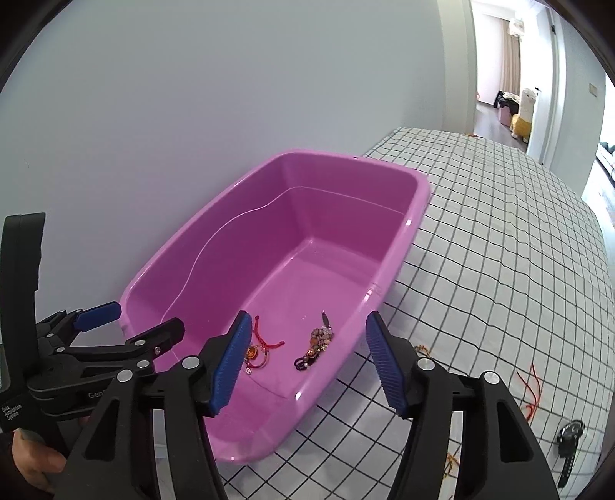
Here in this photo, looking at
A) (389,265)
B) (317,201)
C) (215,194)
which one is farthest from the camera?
(317,201)

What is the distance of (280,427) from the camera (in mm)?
118

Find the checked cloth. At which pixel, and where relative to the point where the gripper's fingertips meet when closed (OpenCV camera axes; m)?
(500, 239), offset (0.403, -0.086, 0.246)

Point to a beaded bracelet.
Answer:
(317, 342)

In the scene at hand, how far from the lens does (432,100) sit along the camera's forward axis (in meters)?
1.017

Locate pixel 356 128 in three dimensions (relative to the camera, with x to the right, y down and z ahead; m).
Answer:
(0.130, -0.364, 0.561)

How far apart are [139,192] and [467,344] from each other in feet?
1.651

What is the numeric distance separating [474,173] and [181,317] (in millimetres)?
774

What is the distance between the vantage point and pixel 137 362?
0.289 ft

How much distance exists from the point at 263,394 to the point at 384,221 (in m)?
0.302

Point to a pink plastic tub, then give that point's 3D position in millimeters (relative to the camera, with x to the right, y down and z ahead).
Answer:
(415, 215), at (102, -44, 205)

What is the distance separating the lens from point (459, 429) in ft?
0.679

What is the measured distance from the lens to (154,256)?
0.248 m

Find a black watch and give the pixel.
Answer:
(569, 442)

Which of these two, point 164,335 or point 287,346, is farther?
point 287,346

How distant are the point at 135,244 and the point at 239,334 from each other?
0.265m

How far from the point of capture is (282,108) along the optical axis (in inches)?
14.05

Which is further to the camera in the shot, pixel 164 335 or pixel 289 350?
pixel 289 350

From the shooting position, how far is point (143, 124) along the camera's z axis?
19.9 centimetres

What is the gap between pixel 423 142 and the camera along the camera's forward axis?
67.0 centimetres

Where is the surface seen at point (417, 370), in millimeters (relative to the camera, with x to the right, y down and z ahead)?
(39, 38, 71)

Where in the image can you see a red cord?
(532,392)
